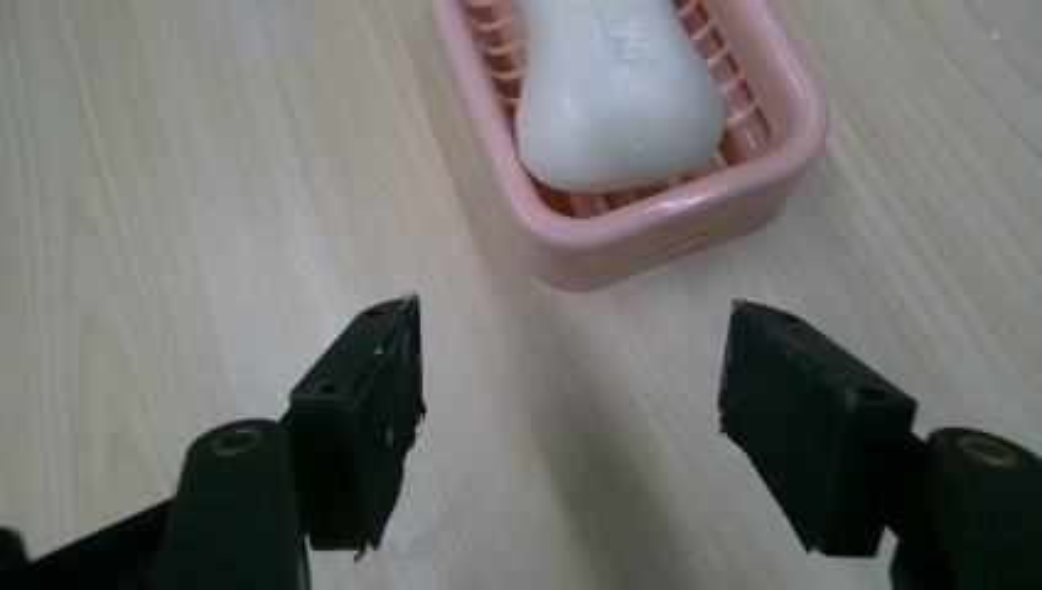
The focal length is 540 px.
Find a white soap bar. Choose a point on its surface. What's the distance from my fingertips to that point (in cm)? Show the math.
Where the fingertips would meet: pixel (562, 325), depth: about 11.2 cm
White soap bar: pixel (620, 109), depth: about 12.3 cm
Ahead = object depth - fingertip depth = 12.3 - 11.2 = 1.1 cm
Right of the fingertips: about 1.4 cm
Down from the fingertips: about -4.9 cm
Distance = sqrt(ahead^2 + right^2 + down^2) = sqrt(1.1^2 + 1.4^2 + (-4.9)^2) = 5.2 cm
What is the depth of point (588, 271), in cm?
14.5
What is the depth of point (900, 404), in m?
0.065
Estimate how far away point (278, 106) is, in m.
0.188
